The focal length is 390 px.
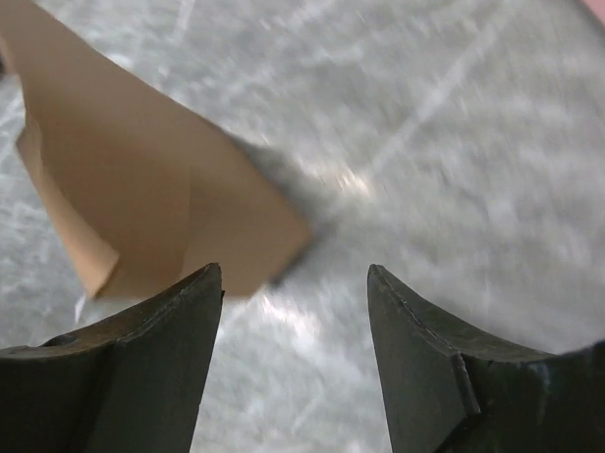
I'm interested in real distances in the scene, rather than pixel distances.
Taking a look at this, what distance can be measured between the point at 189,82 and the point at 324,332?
7.92 inches

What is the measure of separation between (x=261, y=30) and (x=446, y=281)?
20.5 centimetres

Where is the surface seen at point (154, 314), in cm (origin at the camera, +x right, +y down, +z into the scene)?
(-3.6, 2.2, 9.5)

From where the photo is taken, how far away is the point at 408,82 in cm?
23.1

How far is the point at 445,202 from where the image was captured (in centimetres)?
22.0

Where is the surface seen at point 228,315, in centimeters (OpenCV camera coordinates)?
(-5.0, 6.0, 26.0)

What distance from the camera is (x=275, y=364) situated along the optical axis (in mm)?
247

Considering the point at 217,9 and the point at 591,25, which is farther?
the point at 217,9

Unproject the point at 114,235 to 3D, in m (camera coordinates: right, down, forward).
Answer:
(-0.075, 0.004, 0.154)

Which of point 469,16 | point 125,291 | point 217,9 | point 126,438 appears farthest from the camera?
point 217,9

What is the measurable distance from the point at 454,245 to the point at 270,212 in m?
0.107

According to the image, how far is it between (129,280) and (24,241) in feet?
0.779

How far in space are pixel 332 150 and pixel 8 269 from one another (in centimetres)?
29.8

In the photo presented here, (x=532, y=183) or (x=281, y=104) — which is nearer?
(x=532, y=183)

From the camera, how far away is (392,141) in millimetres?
232

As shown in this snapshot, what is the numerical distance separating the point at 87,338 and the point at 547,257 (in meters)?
0.213

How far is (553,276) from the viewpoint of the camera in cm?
20.0

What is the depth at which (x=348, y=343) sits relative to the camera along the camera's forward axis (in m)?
0.233

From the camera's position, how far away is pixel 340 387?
233 mm

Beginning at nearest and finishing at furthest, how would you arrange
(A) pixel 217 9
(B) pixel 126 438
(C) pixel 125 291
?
(B) pixel 126 438
(C) pixel 125 291
(A) pixel 217 9

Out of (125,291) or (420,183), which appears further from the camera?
(420,183)

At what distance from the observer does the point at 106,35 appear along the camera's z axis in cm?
31.1

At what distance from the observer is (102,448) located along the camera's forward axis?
70 mm
